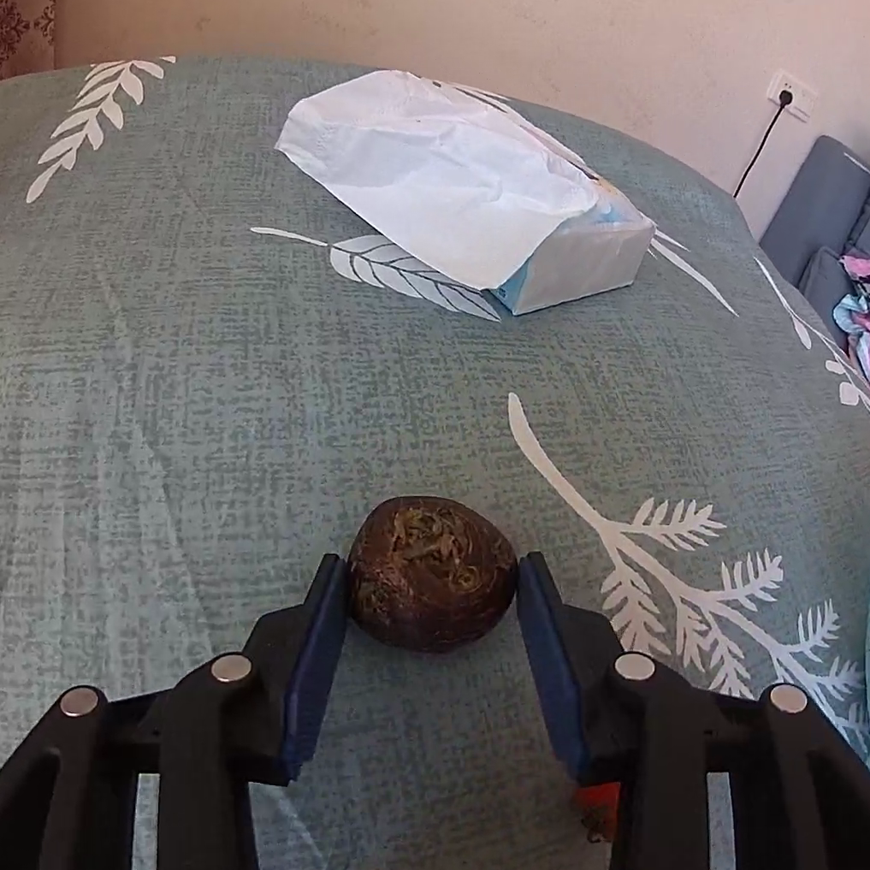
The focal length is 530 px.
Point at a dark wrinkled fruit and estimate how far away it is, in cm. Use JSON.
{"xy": [430, 569], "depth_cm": 11.1}
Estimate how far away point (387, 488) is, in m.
0.151
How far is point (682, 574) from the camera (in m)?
0.157
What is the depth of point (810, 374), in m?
0.268
